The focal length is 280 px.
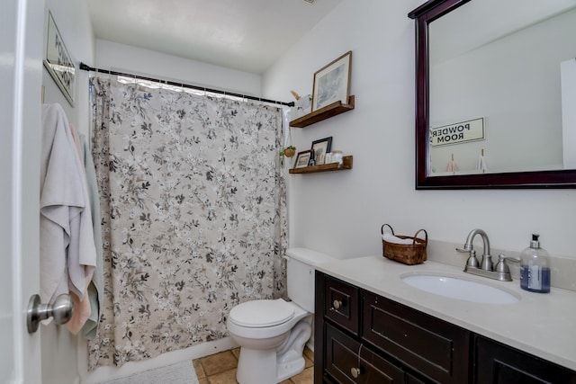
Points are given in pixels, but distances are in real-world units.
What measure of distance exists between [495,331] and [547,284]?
0.42 m

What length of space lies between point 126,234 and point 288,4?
6.33 ft

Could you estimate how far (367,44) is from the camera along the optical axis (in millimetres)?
1701

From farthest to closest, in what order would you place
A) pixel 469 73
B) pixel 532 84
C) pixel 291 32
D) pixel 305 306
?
pixel 291 32 → pixel 305 306 → pixel 469 73 → pixel 532 84

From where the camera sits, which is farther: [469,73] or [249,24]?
[249,24]

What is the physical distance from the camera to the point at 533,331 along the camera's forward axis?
65 centimetres

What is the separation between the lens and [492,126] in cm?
113

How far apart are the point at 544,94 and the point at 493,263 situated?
648 millimetres

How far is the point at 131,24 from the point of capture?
219 cm

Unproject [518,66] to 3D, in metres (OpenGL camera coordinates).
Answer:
(0.89, 0.48, -1.07)

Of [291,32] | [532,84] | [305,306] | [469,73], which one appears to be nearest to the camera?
[532,84]

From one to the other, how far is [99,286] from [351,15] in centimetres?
213

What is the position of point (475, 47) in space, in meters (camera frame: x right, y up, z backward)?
(0.82, 0.63, -1.21)

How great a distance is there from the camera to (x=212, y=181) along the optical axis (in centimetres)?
212

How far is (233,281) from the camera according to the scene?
2.20 m

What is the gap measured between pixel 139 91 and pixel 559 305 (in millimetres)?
2341

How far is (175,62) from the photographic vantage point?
2693 millimetres

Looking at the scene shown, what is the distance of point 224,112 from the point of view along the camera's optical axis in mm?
2176

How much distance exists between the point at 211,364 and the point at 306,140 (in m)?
1.83

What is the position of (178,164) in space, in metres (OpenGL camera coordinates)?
(-0.79, 0.20, -2.01)

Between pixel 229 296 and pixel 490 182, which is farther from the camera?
pixel 229 296

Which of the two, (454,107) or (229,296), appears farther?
(229,296)

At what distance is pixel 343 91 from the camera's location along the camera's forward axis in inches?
72.2
